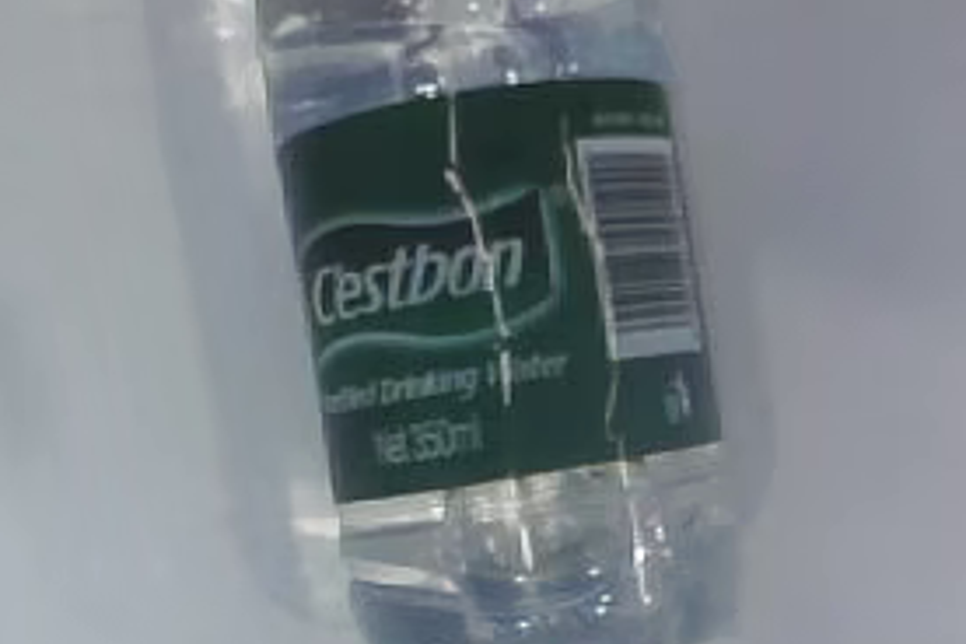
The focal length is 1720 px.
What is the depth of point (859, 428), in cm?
29.6
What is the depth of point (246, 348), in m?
0.29
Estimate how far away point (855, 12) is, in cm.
29.5
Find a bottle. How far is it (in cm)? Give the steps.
Pixel: (467, 68)
Edges: (290, 203), (674, 148)
Span in the image = √((674 - 290)² + (203 - 148)²) = 388 px
Real span ≈ 5.6 cm
Distance from the camera = focal length × real span / span in the image = 1720 × 5.6 / 388 = 24.8 cm
